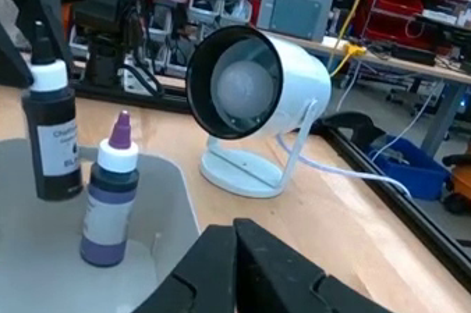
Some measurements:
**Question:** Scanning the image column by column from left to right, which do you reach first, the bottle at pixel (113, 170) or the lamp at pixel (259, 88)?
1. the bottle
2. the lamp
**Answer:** 1. the bottle

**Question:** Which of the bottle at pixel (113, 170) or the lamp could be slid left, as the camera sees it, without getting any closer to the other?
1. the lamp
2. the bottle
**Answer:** 2. the bottle

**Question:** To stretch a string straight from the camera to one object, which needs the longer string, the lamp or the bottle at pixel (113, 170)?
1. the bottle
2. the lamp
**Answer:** 2. the lamp

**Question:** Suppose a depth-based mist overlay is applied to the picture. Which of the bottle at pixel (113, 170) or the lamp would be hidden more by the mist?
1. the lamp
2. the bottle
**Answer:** 1. the lamp

